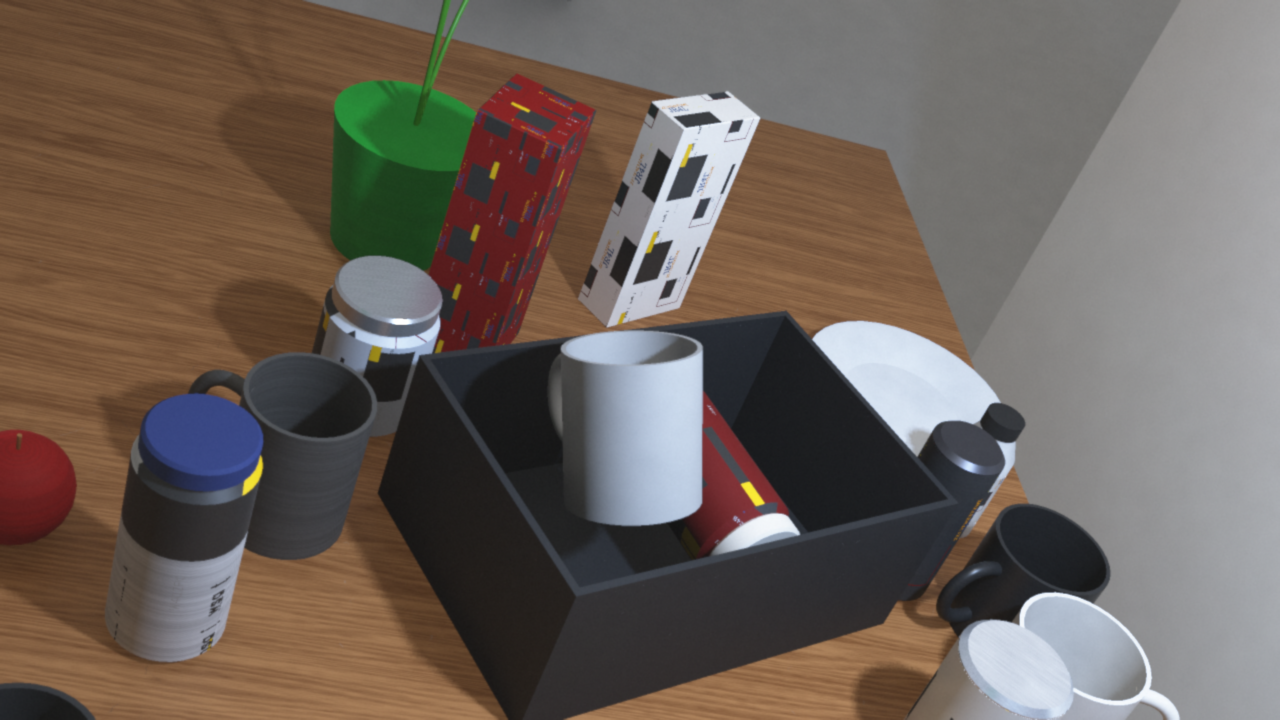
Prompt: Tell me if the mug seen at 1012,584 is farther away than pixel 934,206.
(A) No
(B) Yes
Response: A

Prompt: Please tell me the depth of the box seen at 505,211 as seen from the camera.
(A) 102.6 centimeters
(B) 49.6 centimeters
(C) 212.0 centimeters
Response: A

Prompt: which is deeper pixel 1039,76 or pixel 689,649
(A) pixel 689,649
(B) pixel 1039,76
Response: B

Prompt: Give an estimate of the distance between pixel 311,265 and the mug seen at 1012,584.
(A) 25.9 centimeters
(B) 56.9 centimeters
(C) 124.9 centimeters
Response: B

